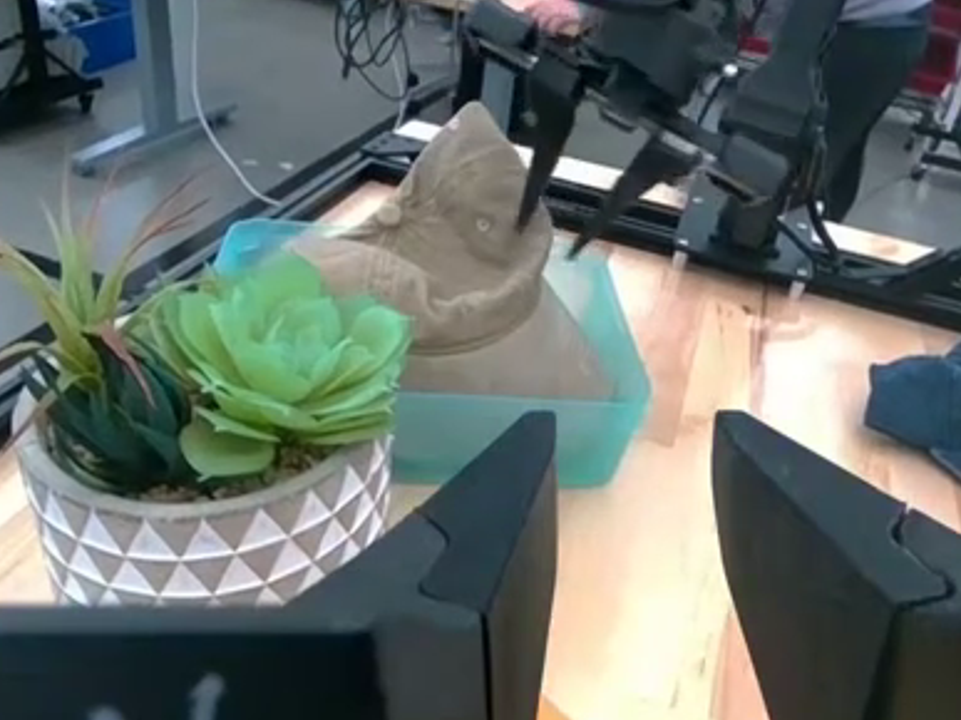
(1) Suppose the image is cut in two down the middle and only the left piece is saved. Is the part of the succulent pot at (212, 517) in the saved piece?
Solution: yes
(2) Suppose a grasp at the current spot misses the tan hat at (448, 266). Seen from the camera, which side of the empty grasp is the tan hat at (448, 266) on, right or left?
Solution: left
